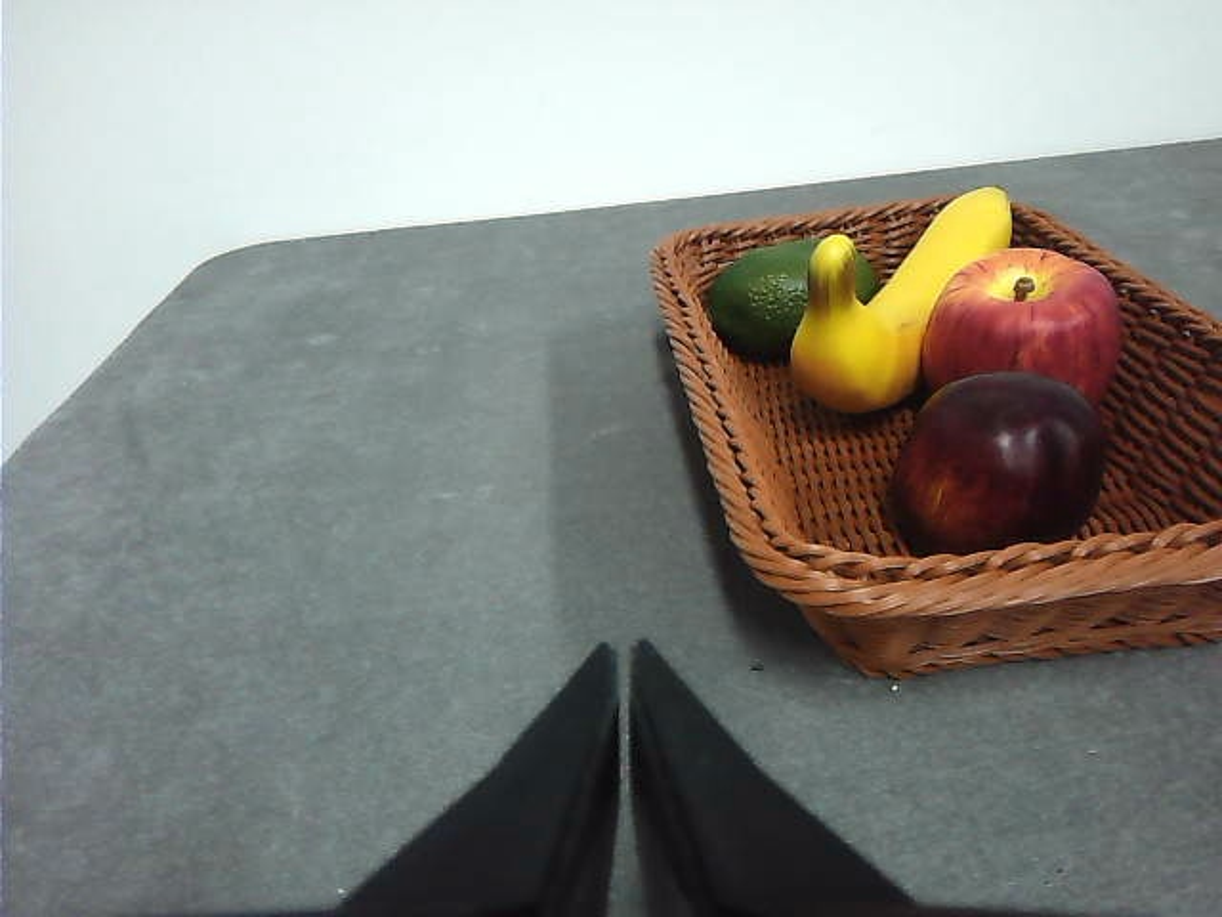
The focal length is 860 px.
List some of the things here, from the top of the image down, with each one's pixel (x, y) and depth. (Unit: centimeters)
- green avocado: [757, 304], 40.7 cm
- red apple: [1047, 312], 31.0 cm
- red apple: [991, 459], 26.0 cm
- brown wicker basket: [800, 486], 34.1 cm

